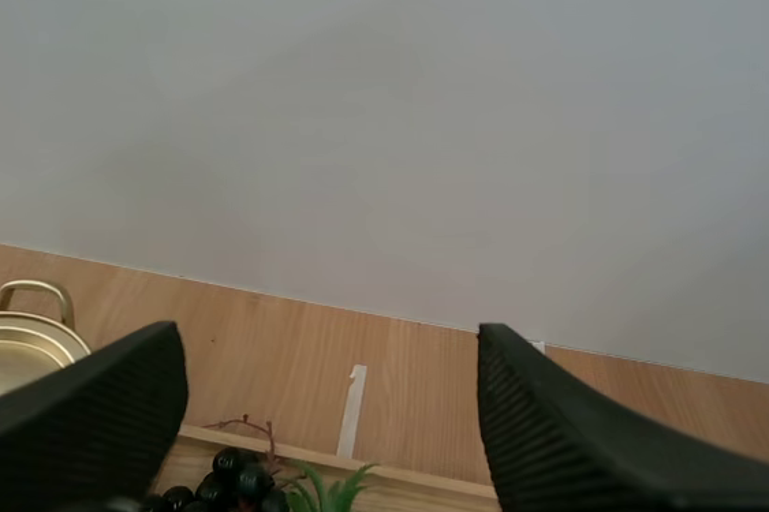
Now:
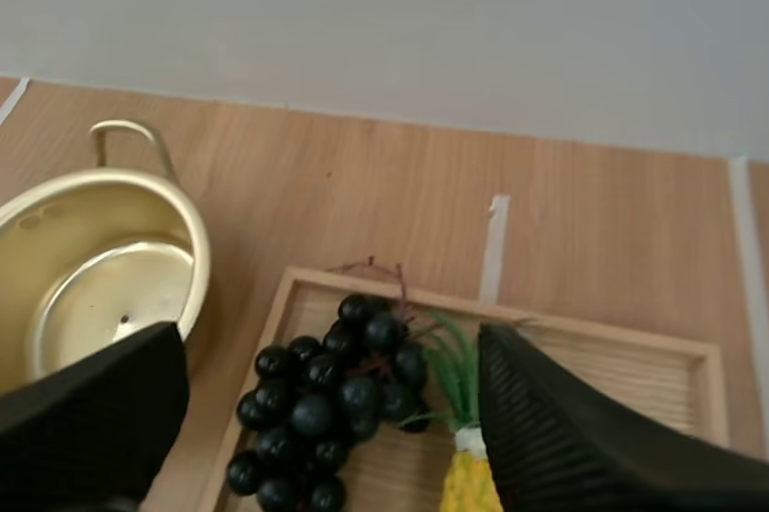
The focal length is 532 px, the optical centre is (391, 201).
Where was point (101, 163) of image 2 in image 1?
[3, 316]
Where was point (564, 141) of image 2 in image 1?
[413, 322]
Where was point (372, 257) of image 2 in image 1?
[246, 415]
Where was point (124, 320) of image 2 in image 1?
out of view
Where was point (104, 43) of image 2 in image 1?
[20, 206]
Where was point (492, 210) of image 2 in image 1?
[352, 378]
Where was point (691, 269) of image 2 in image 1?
hidden
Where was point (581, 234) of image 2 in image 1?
[422, 400]
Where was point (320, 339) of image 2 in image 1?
[193, 489]
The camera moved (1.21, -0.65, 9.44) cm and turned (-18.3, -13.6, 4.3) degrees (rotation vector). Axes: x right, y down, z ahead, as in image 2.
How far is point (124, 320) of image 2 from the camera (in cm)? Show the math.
In image 1: out of view, so can't triangulate
Depth ≈ 35.8 cm
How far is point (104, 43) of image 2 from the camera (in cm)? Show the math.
In image 1: (20, 206)
Lens distortion: small
Without the rotation = (20, 206) rotated by (18.3, 13.6, -4.3) degrees = (169, 62)
Shift in x = 169 − 104 = 65 px
Pixels from centre = 169 − 391 = -222 px
Depth = (focal length × move right − pixels from centre × move ahead) ÷ shift = (532 × 1.21 − (-222) × 9.44) ÷ 65 = (643.72 − (-2095.68)) ÷ 65 = 2739.4 ÷ 65 = 42.1 cm
